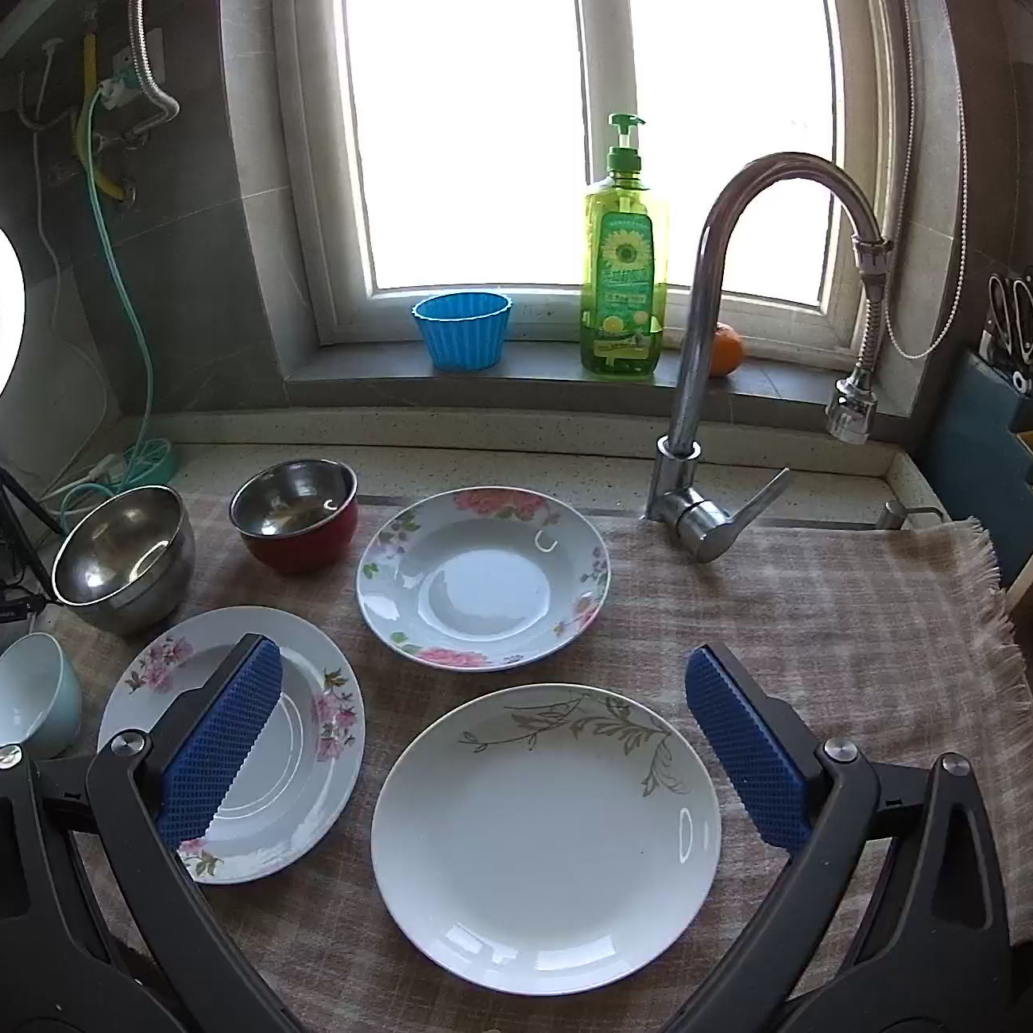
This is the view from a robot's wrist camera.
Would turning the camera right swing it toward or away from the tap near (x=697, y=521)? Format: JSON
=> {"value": "toward"}
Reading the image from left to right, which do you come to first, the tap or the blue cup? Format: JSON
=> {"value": "the blue cup"}
